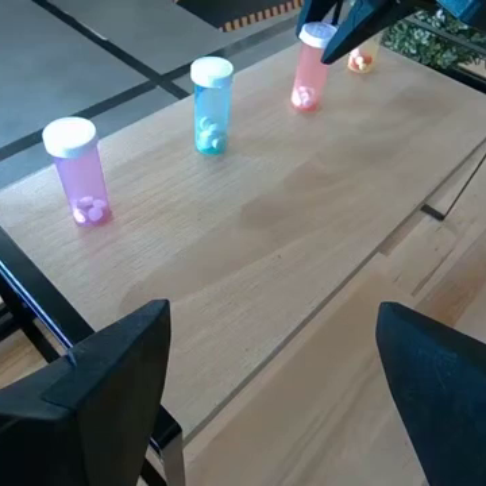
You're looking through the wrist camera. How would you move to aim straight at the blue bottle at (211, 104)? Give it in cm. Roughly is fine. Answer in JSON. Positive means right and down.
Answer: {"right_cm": -3, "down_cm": -4}
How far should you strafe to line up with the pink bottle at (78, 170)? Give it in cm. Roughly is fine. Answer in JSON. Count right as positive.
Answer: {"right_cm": -10}
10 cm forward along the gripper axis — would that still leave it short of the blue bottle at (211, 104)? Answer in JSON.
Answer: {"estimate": true}
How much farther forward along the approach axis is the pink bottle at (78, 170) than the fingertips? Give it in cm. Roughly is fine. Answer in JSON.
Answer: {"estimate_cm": 14}
